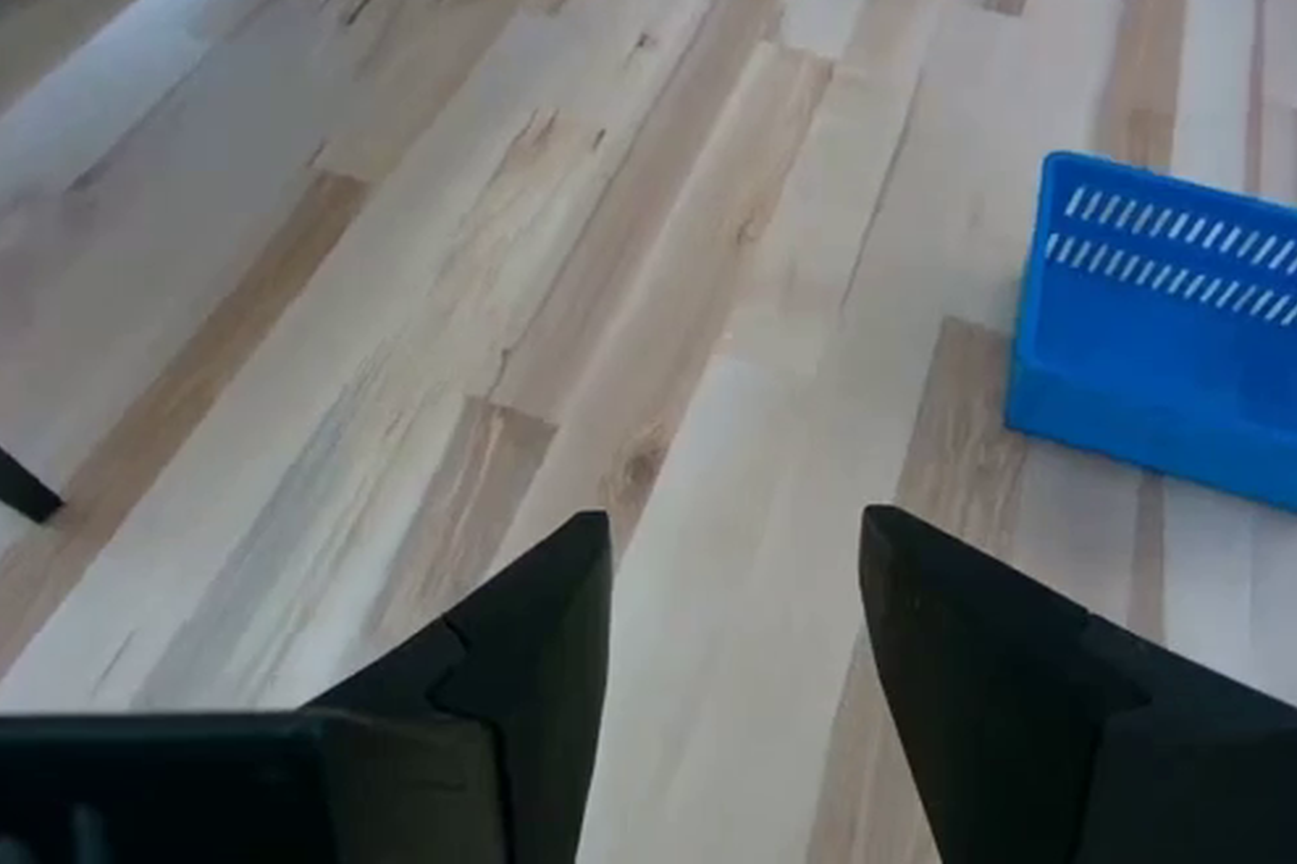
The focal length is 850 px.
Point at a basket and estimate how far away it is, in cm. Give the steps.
Position in the image: (1240, 340)
Edges: (1222, 490), (1295, 208)
Apparent size = √((1295 - 1222)² + (490 - 208)²) = 291 px
Physical size ≈ 11.9 cm
Distance = focal length · physical size / apparent size = 850 · 11.9 / 291 = 34.8 cm
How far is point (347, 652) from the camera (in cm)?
29.3
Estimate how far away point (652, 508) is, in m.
0.33
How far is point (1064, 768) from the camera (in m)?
0.06
